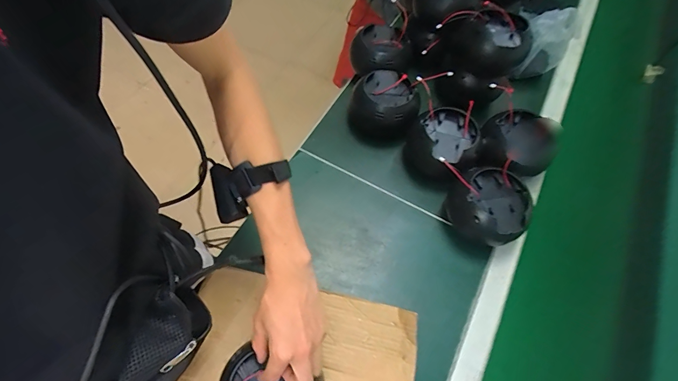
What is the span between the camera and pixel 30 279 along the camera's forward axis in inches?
9.85

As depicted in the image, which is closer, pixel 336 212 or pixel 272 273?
pixel 272 273

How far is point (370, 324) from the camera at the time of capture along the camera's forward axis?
0.553 metres

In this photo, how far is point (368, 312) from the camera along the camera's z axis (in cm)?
56.0

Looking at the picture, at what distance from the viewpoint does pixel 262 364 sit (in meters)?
0.433

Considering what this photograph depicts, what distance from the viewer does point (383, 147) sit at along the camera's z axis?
733mm

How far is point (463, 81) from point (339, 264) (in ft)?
1.478

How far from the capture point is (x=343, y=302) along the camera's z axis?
0.567 m

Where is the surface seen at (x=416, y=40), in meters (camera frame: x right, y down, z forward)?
(0.167, -0.324, 0.784)

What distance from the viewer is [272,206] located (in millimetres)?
395

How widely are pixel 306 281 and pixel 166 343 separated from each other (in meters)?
0.160

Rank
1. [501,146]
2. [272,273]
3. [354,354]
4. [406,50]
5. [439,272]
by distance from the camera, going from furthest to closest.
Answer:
[406,50], [501,146], [439,272], [354,354], [272,273]

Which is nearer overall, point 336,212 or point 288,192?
point 288,192

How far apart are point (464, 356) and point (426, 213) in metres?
0.234

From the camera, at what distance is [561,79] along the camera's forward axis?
0.847 metres

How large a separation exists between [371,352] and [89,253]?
40.1 centimetres

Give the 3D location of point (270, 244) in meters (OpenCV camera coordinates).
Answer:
(-0.075, 0.059, 0.396)

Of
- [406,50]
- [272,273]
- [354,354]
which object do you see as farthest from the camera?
[406,50]

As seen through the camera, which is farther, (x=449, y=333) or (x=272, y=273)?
(x=449, y=333)

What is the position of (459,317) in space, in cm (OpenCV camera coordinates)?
(18.8, 19.9, 57.5)

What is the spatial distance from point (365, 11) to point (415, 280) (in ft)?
3.689

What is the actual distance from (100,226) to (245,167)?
15.4 cm

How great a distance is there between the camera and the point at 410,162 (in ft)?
2.302
